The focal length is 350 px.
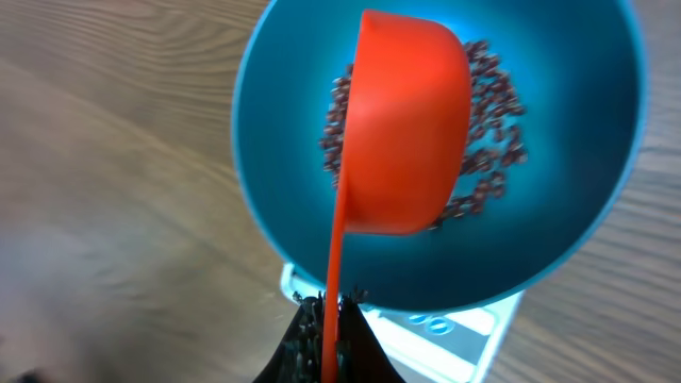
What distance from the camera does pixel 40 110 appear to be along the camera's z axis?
44.0 cm

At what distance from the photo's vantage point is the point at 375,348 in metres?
0.065

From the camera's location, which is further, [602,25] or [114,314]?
[114,314]

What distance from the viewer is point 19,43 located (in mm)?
458

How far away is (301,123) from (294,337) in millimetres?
155

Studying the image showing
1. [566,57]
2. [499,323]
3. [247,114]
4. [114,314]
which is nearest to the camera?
[566,57]

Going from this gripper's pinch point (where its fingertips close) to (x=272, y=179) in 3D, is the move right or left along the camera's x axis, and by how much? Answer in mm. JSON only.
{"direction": "left", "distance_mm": 35}

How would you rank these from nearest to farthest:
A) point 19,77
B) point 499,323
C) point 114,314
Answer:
point 499,323, point 114,314, point 19,77

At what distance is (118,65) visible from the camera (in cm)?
37.4

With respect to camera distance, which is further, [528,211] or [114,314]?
[114,314]

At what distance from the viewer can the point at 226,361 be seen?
0.315 meters

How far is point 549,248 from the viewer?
12.9 centimetres

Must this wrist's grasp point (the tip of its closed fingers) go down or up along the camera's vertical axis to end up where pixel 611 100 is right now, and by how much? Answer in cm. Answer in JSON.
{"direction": "up", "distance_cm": 6.7}

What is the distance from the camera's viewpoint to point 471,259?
0.166 meters

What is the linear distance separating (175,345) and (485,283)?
1.063 feet

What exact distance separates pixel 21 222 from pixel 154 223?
264 millimetres

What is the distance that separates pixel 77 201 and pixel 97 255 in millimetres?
72

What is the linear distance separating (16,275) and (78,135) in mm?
235

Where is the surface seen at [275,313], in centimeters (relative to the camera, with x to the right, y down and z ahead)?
(-5.3, 10.4, 29.1)

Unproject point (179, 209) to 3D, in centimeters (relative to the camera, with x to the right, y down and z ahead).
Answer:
(-15.5, 1.9, 33.7)

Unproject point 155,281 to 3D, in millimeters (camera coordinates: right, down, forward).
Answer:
(-187, 94, 353)

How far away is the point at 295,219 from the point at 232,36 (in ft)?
0.680

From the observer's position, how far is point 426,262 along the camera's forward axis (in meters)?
0.178

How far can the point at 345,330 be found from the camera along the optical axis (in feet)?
0.239

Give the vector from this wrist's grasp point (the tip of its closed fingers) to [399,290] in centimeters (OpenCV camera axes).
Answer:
(2.8, 1.1, 6.2)

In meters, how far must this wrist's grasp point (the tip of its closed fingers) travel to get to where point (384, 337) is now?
0.159
